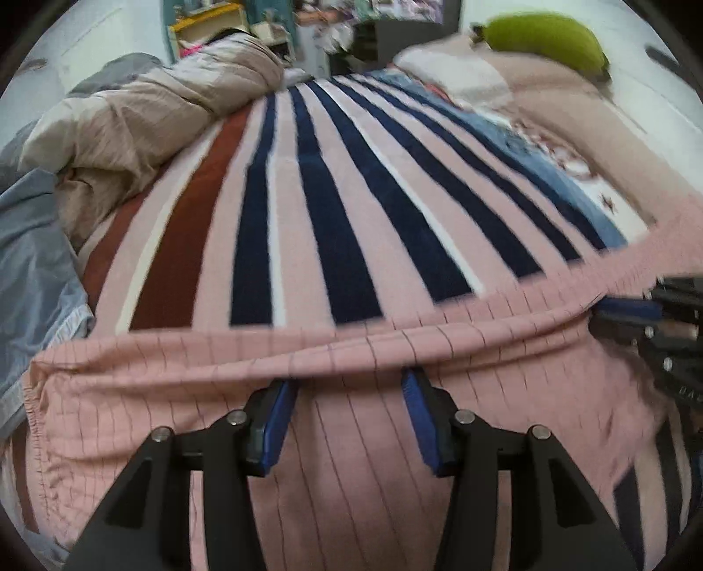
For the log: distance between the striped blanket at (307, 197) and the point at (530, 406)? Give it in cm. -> 25.4 cm
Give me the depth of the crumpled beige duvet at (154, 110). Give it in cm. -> 30.2 cm
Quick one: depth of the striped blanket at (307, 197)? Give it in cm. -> 25.5 cm
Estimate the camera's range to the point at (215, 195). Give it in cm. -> 28.7 cm
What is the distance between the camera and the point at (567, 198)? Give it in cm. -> 23.4 cm
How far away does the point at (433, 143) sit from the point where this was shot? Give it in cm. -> 32.1 cm
